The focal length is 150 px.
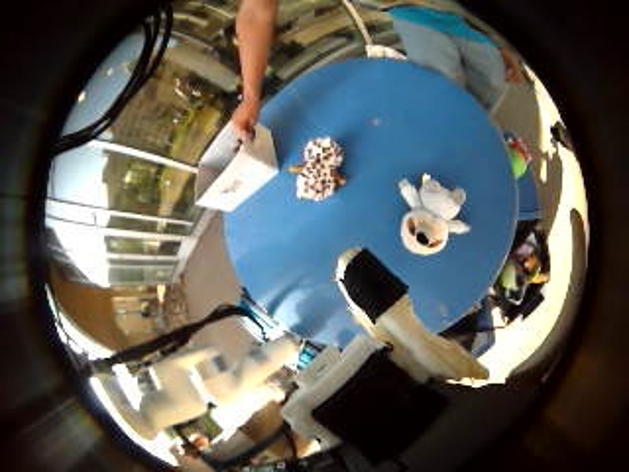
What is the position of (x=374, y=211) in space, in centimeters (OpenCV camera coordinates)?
(13.8, -4.7, 32.4)

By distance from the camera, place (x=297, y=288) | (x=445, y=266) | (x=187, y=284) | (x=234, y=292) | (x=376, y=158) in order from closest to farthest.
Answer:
(x=445, y=266)
(x=376, y=158)
(x=297, y=288)
(x=234, y=292)
(x=187, y=284)

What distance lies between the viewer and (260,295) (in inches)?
19.04

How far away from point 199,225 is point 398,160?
2.98 meters

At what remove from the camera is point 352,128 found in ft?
1.17

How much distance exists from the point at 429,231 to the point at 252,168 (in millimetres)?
480

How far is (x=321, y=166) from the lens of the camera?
1.062 ft

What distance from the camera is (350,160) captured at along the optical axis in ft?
1.17

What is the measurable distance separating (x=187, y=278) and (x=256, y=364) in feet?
12.82

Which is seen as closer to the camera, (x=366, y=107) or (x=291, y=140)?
(x=366, y=107)

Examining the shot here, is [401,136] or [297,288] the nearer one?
[401,136]

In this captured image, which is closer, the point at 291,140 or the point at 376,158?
the point at 376,158

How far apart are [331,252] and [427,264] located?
221mm

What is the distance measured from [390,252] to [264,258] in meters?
0.38

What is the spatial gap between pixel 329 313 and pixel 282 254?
215 mm

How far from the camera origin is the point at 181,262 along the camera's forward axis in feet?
9.33

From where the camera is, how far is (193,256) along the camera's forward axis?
2.67 metres

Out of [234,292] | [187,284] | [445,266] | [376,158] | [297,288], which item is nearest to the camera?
[445,266]

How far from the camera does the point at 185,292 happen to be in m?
2.92

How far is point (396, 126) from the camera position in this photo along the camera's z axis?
11.76 inches

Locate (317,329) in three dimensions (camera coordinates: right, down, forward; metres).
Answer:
(0.011, 0.270, 0.372)

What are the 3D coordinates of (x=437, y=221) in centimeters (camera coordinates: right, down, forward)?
(20.7, -1.9, 20.5)

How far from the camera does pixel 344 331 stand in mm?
335
